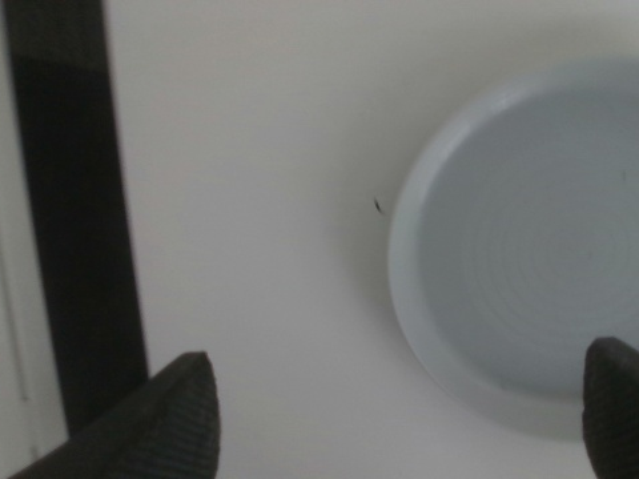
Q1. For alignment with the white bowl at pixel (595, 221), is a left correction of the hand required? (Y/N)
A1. N

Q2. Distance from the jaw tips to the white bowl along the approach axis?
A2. In the pointing direction, the distance still to close between the jaws and the white bowl is 168 mm.

